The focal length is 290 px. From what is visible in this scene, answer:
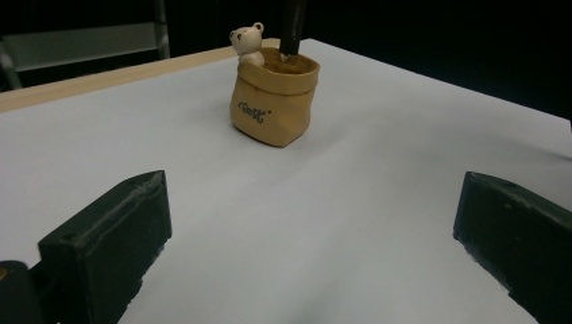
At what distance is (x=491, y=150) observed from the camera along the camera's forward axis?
36.3 cm

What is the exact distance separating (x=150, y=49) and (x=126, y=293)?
1991 mm

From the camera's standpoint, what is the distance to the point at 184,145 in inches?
11.07

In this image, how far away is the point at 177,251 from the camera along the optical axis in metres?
0.189

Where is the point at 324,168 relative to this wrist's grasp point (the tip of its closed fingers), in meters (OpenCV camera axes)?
(0.028, -0.002, 0.171)

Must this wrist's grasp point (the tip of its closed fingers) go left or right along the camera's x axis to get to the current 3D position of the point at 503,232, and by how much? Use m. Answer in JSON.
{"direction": "right", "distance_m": 0.044}

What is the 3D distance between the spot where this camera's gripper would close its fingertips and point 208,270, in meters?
0.107

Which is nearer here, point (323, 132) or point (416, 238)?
point (416, 238)

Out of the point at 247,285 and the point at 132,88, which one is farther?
the point at 132,88

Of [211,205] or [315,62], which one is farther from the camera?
[315,62]

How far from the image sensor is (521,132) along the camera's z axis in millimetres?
416

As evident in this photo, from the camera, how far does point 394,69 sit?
0.568 metres

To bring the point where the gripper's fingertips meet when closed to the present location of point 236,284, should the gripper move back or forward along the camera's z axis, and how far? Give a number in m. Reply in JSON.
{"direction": "forward", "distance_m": 0.064}

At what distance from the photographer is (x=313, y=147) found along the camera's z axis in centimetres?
30.9

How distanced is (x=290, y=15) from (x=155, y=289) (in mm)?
245

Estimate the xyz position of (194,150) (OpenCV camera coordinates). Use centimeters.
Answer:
(-8.6, -1.1, 27.7)

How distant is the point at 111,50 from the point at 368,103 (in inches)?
65.95

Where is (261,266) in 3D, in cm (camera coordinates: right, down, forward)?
(-1.6, 6.8, 18.9)

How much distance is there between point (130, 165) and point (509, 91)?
75.5cm

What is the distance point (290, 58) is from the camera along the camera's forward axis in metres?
0.300

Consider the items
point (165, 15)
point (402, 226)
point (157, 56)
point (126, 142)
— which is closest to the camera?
point (402, 226)

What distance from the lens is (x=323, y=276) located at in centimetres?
19.0

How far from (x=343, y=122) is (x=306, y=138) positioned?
2.72 inches

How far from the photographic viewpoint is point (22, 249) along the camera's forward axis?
0.175 meters

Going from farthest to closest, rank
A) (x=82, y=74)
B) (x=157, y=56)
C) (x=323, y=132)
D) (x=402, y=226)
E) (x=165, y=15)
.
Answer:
(x=157, y=56), (x=165, y=15), (x=82, y=74), (x=323, y=132), (x=402, y=226)

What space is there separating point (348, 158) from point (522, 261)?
23.7 cm

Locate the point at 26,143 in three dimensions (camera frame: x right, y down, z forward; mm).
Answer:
(-224, -16, 251)
